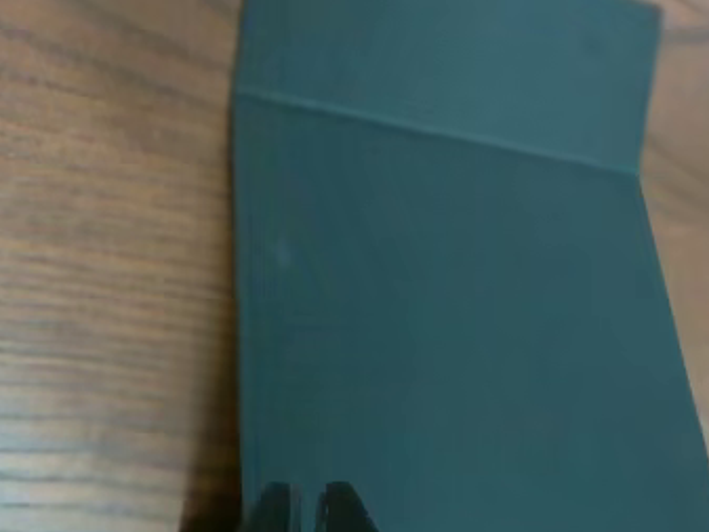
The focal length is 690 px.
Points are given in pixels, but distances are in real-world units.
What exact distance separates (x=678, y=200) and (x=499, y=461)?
18.7 cm

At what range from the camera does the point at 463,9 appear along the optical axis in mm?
279

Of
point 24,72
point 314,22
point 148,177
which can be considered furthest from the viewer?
point 314,22

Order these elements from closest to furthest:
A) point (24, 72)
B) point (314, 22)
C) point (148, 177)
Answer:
1. point (24, 72)
2. point (148, 177)
3. point (314, 22)

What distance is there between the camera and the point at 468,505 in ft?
0.727

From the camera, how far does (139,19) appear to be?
222 mm

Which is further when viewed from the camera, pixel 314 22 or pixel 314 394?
pixel 314 22

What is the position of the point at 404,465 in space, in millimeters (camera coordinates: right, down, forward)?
(15, 63, 217)

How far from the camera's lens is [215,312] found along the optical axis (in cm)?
24.6

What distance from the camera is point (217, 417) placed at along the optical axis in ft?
0.822

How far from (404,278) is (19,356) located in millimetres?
133

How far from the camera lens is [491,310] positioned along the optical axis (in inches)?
10.15

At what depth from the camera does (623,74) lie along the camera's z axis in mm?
321

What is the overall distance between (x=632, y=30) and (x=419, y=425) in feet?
0.701

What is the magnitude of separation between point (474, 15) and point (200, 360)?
0.175 metres

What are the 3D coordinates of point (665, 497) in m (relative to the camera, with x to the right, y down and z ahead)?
(0.117, 0.088, 0.265)

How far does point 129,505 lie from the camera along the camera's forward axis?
0.239 metres

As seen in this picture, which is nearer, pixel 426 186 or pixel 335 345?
pixel 335 345

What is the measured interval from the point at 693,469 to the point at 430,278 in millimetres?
135

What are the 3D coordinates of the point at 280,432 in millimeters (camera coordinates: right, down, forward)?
(-22, 49, 202)

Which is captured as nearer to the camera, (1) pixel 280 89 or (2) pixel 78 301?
(2) pixel 78 301

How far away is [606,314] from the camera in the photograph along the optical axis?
0.941ft
